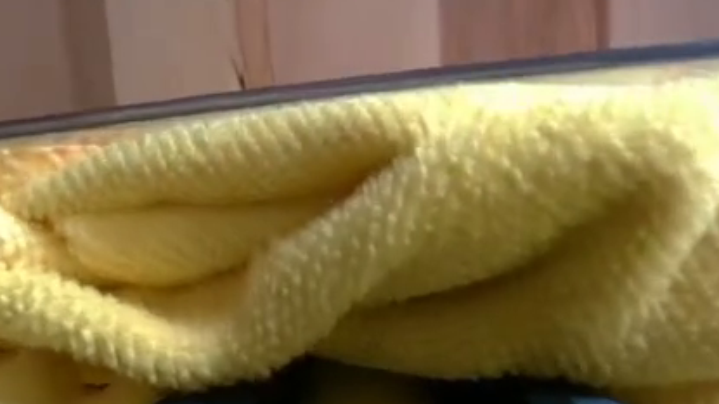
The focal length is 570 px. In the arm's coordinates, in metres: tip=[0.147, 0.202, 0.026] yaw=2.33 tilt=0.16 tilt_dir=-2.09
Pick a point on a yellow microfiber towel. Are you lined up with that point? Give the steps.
Yellow microfiber towel: at (588, 234)
Spot straight below the gripper: (371, 334)
Error right in the image ≈ 0.025 m
Error up in the image ≈ 0.027 m
Image right, in the arm's axes = (cos(yaw), sin(yaw)) = (cos(2.33), sin(2.33)) = (-0.688, 0.725)
Image up, in the arm's axes = (-sin(yaw), cos(yaw)) = (-0.725, -0.688)
Move = error right × image right + error up × image up = 0.025 × (-0.688, 0.725) + 0.027 × (-0.725, -0.688) = (-0.037, 0.000) m
New position = tip + move = (0.147, 0.202) + (-0.037, 0.000) = (0.110, 0.202) m
Length of the move = √((-0.037)² + 0.000²) = 0.037 m
Lined up (within 0.02 m)? 0.037 ≥ 0.02, so no
